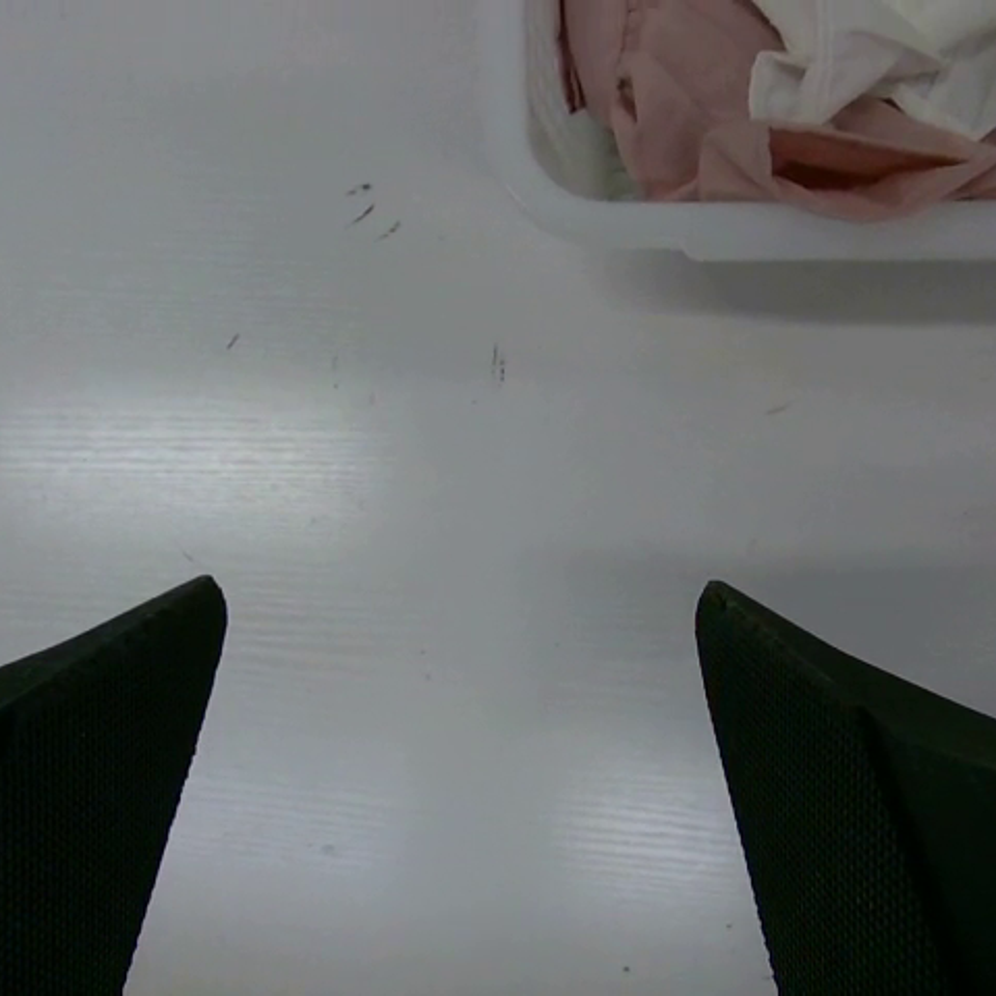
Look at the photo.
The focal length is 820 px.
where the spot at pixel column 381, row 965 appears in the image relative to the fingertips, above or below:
below
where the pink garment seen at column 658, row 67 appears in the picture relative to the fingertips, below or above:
above
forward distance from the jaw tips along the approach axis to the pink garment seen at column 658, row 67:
0.203 metres
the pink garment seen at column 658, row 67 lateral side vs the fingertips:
right
